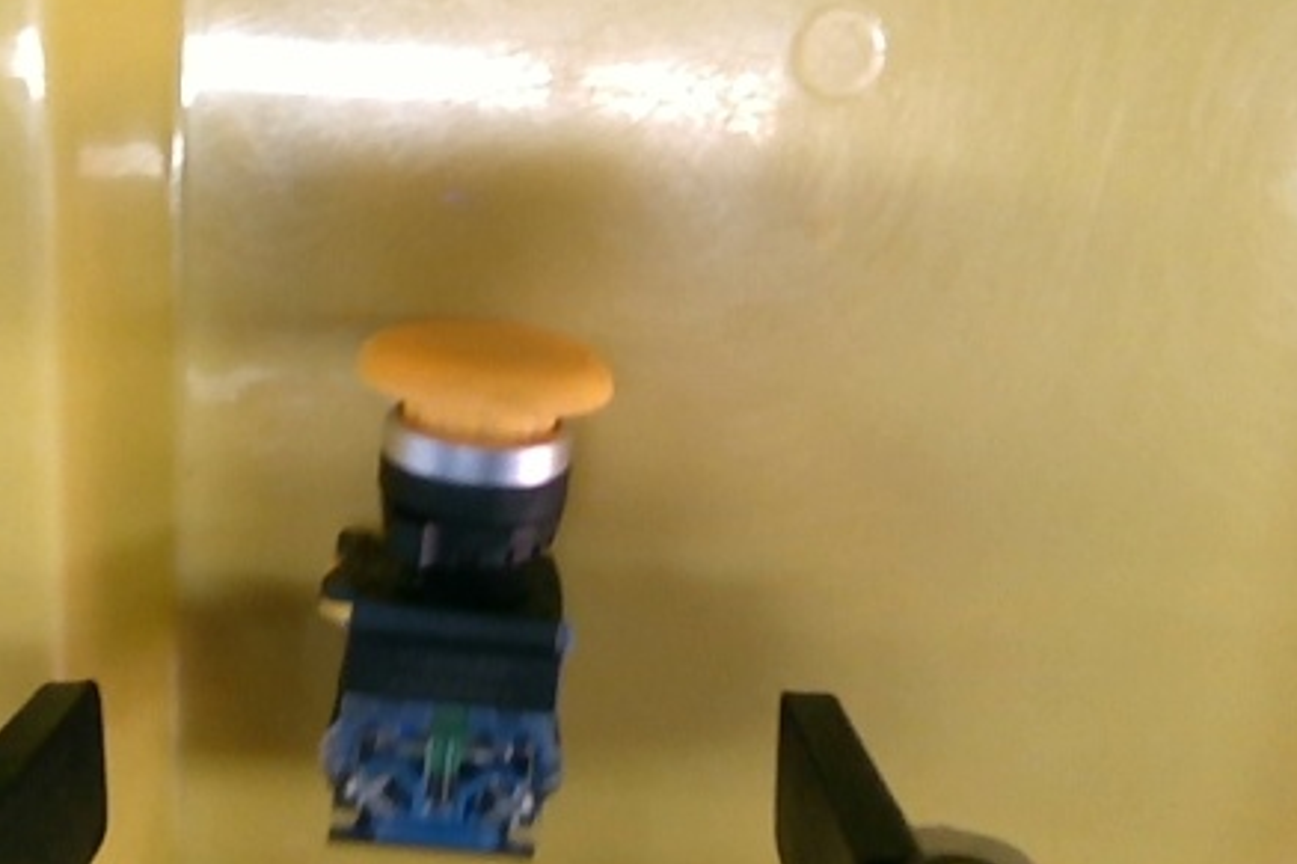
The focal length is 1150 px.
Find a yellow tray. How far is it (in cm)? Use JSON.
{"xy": [897, 13], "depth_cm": 18.9}
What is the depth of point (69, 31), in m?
0.167
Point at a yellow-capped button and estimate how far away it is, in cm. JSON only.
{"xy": [482, 384], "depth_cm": 17.1}
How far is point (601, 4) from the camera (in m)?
0.187
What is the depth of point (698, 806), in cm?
20.7
